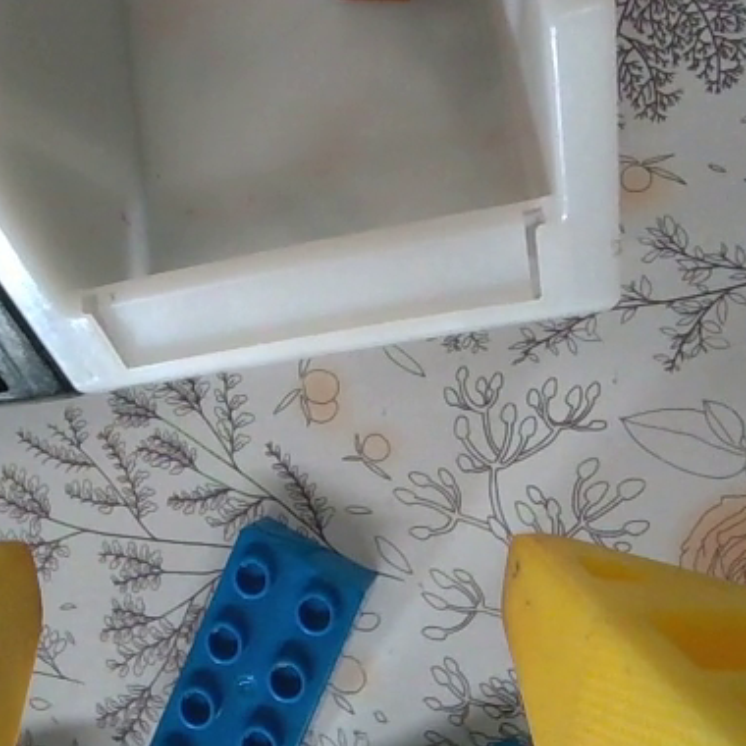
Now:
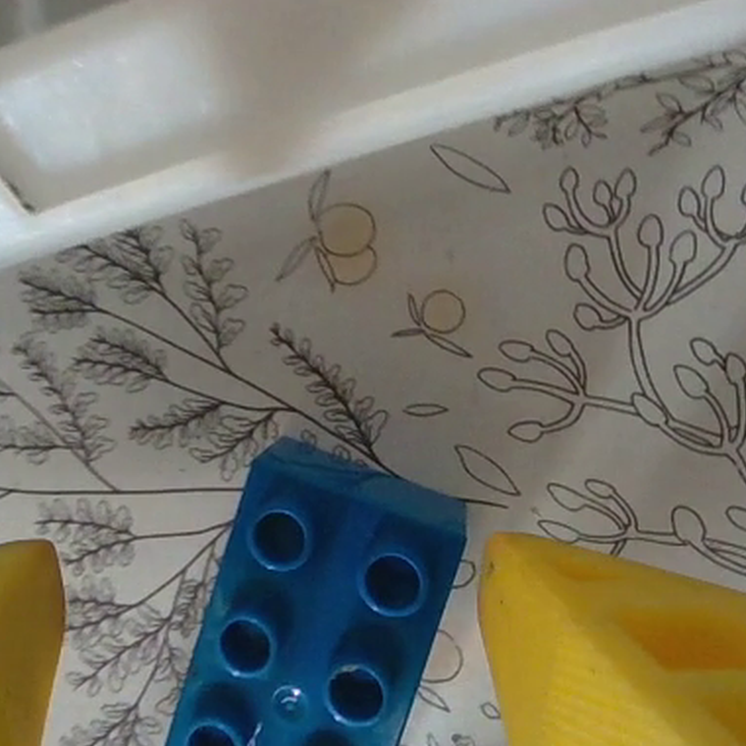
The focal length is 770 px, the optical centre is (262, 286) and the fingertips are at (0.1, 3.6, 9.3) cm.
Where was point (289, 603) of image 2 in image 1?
[252, 621]
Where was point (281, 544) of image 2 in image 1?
[251, 583]
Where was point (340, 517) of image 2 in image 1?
[290, 570]
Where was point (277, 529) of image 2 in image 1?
[250, 573]
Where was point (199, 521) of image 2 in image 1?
[206, 565]
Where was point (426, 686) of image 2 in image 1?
[339, 693]
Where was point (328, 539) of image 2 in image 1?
[281, 583]
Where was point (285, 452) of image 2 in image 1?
[265, 526]
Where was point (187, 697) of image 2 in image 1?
[183, 678]
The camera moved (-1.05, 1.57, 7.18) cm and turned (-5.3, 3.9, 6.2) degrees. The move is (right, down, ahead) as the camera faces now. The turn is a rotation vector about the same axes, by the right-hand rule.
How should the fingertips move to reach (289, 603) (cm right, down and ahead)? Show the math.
In image 1: (252, 621)
Lens distortion: small
Corrected for the turn = (252, 621) rotated by (5.3, -3.9, -6.2) degrees = (232, 542)
Parallax in y = 542 − 603 = -61 px
Pixels from centre = 542 − 286 = 256 px
Depth = (focal length × move down − pixels from centre × move ahead) / parallax = (770 × 1.57 − 256 × 7.18) / (-61) = (1208.9 − 1838.08) / (-61) = -629.18 / (-61) = 10.3 cm
Right of the camera = (x − centre x) × depth / focal length = (289 − 262) × 10.3 / 770 = 0.4 cm
Down from the camera = (y − centre y) × depth / focal length = (603 − 286) × 10.3 / 770 = 4.2 cm
Offset = (right, down, depth) − fingertips = (0.4, 4.2, 10.3) − (0.1, 3.6, 9.3) = (0.3, 0.6, 1.0) cm
Between the fingers? maybe
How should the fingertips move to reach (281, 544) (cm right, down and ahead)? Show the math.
In image 1: (251, 583)
Lens distortion: small
Corrected for the turn = (251, 583) rotated by (5.3, -3.9, -6.2) degrees = (227, 507)
Parallax in x = 227 − 281 = -54 px
Pixels from centre = 227 − 262 = -35 px
Depth = (focal length × move right − pixels from centre × move ahead) / parallax = (770 × (-1.05) − (-35) × 7.18) / (-54) = (-808.5 − (-251.3)) / (-54) = -557.2 / (-54) = 10.3 cm
Right of the camera = (x − centre x) × depth / focal length = (281 − 262) × 10.3 / 770 = 0.3 cm
Down from the camera = (y − centre y) × depth / focal length = (544 − 286) × 10.3 / 770 = 3.5 cm
Offset = (right, down, depth) − fingertips = (0.3, 3.5, 10.3) − (0.1, 3.6, 9.3) = (0.2, -0.1, 1.0) cm
Between the fingers? maybe
